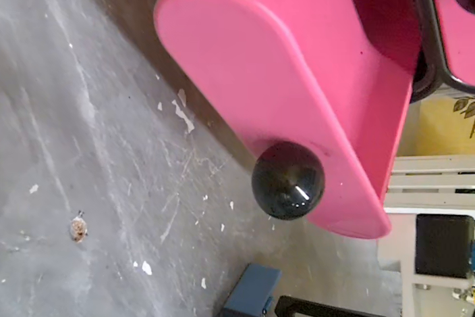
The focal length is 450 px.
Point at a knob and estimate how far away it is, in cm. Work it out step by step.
Pixel: (286, 170)
Edge pixels: (270, 215), (304, 147)
Apparent size = √((304 − 270)² + (215 − 147)²) = 76 px
Real size ≈ 2.9 cm
Depth = focal length × real size / apparent size = 450 × 2.9 / 76 = 17.2 cm
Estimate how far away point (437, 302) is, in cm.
26.2
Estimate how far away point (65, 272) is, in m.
0.202
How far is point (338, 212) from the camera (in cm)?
22.8
